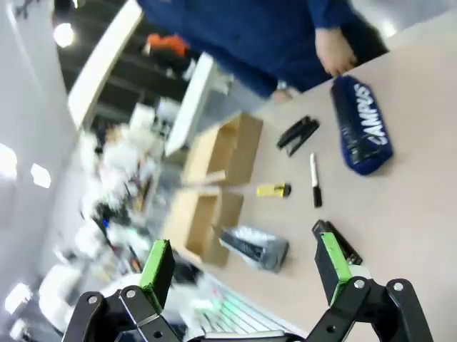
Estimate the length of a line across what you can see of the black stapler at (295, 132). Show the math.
True size: about 5.1 cm
Opposite edges: (290, 127), (305, 141)
Apparent size = sqrt((305 - 290)^2 + (141 - 127)^2) = 21 px
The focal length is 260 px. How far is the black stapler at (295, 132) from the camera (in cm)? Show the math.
Depth = focal length * true size / apparent size = 260 * 5.1 / 21 = 63.1 cm
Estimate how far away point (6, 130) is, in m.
1.884
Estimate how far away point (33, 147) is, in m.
2.812
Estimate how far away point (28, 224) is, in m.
3.302
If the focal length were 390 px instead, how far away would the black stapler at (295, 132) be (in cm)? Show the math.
Depth = focal length * true size / apparent size = 390 * 5.1 / 21 = 94.7 cm
